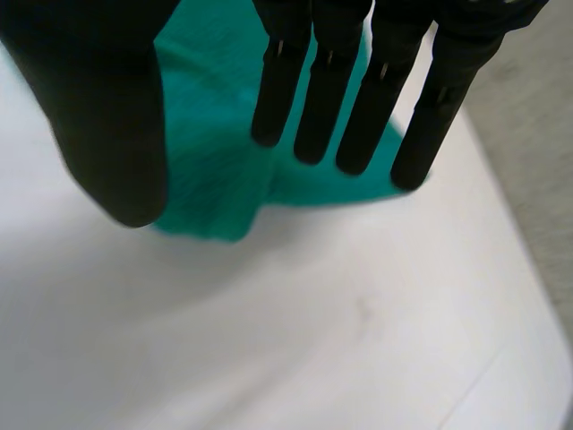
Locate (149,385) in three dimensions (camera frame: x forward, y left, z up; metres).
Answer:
(0.177, 0.067, -0.088)

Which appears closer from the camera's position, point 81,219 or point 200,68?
point 81,219

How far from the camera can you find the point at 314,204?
0.915ft

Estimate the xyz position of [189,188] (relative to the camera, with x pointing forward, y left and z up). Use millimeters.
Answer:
(213, 57, 14)

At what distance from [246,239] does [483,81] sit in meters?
0.49

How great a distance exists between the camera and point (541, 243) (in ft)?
1.66

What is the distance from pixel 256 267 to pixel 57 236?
115 mm

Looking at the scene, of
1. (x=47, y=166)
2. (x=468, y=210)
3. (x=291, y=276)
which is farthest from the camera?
(x=468, y=210)

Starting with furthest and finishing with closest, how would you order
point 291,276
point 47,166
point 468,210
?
point 468,210 → point 291,276 → point 47,166

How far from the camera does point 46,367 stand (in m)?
0.16

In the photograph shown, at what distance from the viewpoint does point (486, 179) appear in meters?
0.50

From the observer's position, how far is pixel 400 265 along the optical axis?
12.60 inches

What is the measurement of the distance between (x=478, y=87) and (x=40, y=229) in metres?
0.59

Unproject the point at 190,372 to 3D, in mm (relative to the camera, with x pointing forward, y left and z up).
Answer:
(190, 50, -87)

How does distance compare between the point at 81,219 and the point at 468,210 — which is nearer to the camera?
the point at 81,219

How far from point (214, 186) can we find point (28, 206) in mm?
97

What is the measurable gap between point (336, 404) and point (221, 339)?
9.3 centimetres

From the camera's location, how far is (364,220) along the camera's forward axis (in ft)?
1.01

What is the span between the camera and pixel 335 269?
10.79 inches

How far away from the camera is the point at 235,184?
0.23 metres

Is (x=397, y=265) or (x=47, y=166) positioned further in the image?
(x=397, y=265)

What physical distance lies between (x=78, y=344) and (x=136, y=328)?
0.088 ft

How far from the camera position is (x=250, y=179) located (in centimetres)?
23.5
